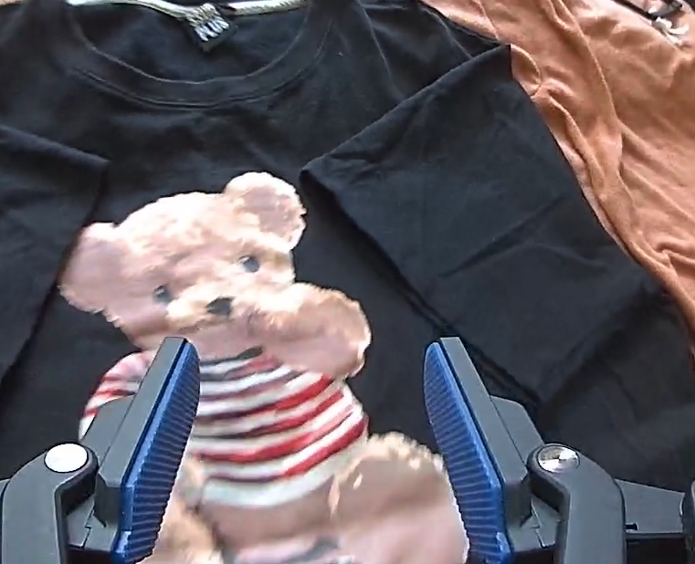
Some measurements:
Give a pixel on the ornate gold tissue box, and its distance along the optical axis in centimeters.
I can't see the ornate gold tissue box here.
What distance is the black T-shirt at pixel x=211, y=137 from the camera at? Give it in centimeters. Answer in a sentence.
In camera coordinates, the black T-shirt at pixel x=211, y=137 has a depth of 31.1 centimeters.
